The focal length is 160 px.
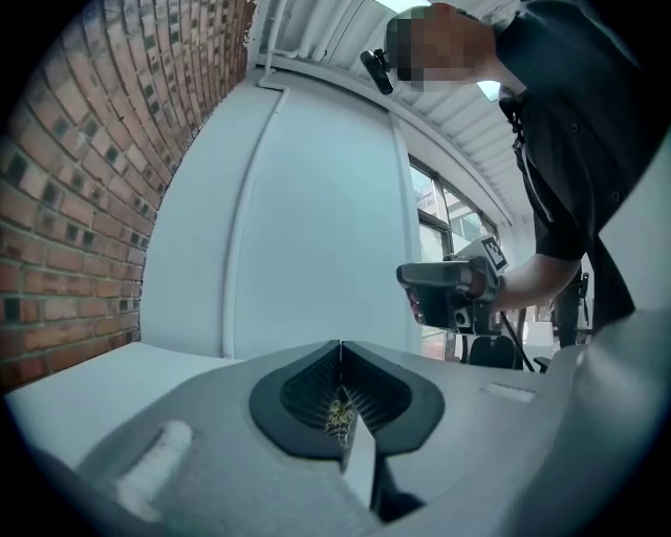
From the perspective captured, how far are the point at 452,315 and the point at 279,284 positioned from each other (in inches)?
22.47

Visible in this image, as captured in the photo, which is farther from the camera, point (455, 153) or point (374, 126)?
point (455, 153)

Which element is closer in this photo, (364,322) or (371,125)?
(364,322)

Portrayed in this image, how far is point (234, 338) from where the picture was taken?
0.50m

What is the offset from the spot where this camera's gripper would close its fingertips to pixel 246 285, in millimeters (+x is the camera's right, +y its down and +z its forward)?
(-355, 23, 449)

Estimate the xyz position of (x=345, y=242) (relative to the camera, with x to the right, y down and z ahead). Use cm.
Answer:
(3.9, -11.0, 74.8)

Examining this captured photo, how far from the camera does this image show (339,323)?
68.0 centimetres

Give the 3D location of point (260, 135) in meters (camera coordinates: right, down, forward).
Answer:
(-0.400, -0.680, 0.641)

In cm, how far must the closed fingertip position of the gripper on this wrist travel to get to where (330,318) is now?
58.8

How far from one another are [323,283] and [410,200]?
32.02 inches

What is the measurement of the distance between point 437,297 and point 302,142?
0.96 meters

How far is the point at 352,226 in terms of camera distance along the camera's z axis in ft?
2.55

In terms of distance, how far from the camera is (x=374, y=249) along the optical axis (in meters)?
0.81

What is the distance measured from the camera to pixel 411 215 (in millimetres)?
952

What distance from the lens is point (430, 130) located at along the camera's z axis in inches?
49.11

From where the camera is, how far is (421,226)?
4.930 feet

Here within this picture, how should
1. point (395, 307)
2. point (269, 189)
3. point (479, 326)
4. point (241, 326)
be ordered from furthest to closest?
1. point (395, 307)
2. point (269, 189)
3. point (241, 326)
4. point (479, 326)

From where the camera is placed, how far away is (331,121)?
2.763 feet

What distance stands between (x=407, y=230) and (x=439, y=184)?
149.3 centimetres

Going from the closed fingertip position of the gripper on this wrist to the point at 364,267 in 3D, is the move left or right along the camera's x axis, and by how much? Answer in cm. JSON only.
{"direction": "right", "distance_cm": 12.5}

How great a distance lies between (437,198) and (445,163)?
49.3 centimetres

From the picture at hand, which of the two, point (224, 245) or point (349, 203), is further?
point (349, 203)

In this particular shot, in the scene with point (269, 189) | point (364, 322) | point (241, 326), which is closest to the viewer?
point (241, 326)

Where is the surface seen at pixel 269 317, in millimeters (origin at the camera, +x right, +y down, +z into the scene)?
(-263, 201, 576)

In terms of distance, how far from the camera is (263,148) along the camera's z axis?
63.1 cm

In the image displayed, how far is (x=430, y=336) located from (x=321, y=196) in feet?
5.44

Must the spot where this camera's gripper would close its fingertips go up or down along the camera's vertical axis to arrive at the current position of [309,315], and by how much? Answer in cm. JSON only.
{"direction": "down", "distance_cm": 15.2}
